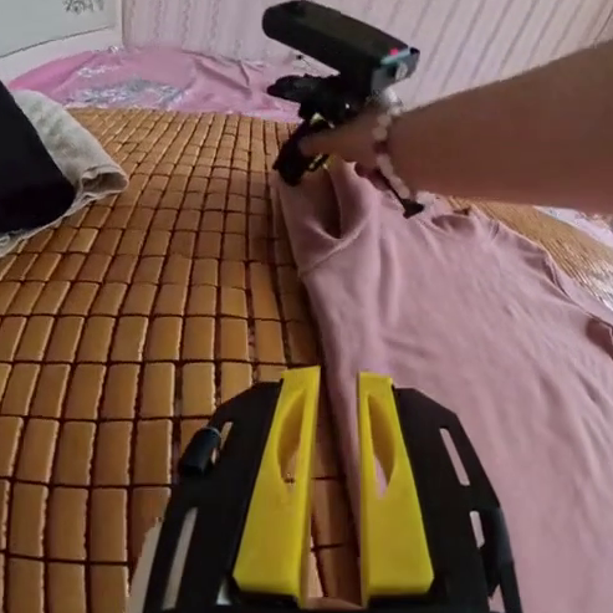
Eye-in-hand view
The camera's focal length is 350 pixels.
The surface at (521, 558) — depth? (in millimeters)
approx. 184 mm
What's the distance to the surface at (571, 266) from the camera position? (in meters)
approx. 0.726 m
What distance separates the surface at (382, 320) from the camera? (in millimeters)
approx. 327 mm
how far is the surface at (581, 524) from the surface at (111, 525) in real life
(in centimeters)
approx. 38.1 cm
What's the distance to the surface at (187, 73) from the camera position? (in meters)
approx. 1.097 m
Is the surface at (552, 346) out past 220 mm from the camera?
yes
